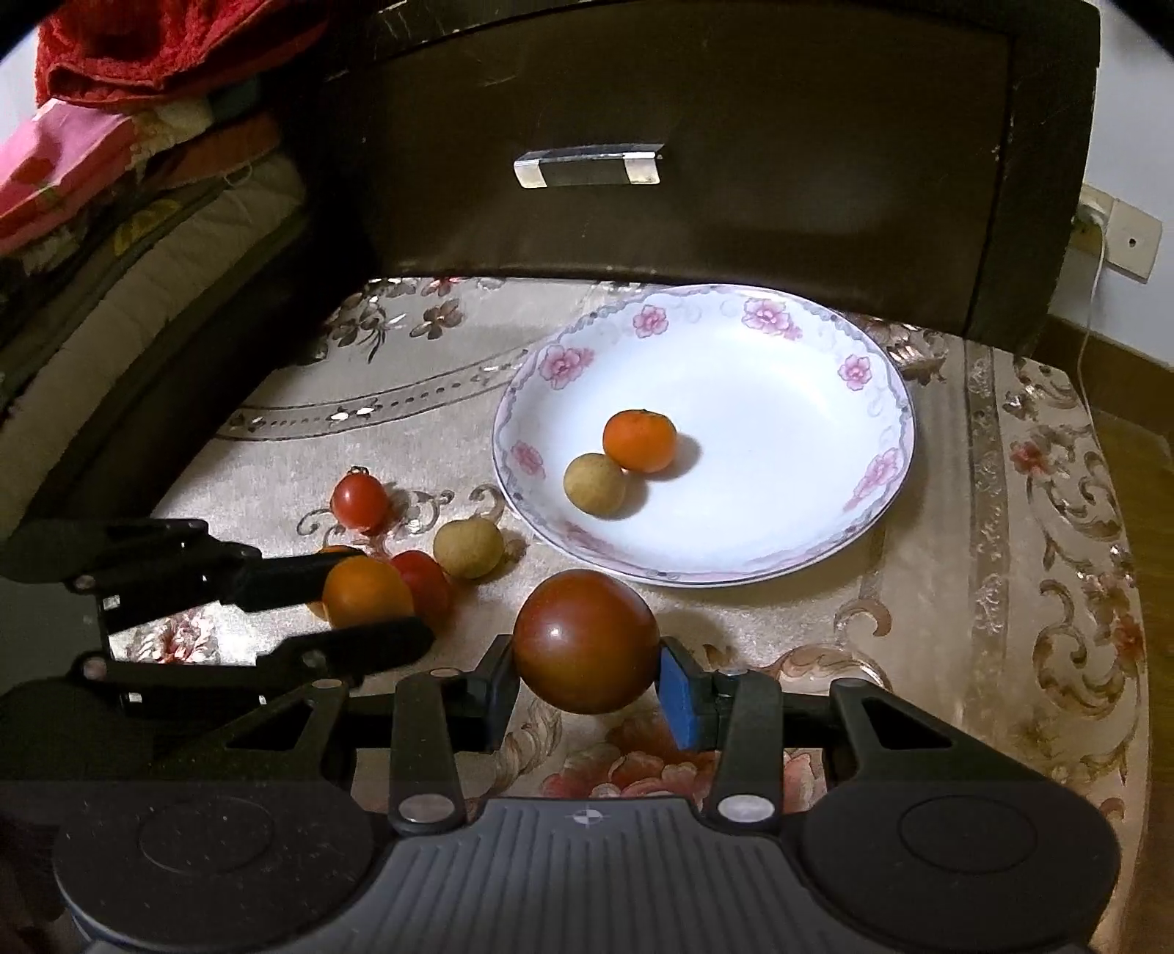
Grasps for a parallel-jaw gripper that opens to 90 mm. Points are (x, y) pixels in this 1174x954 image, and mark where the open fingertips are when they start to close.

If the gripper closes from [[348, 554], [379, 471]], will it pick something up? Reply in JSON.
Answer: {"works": true}

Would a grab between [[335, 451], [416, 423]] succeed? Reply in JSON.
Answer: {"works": false, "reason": "misses"}

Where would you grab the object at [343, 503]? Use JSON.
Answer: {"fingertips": [[321, 525], [410, 495]]}

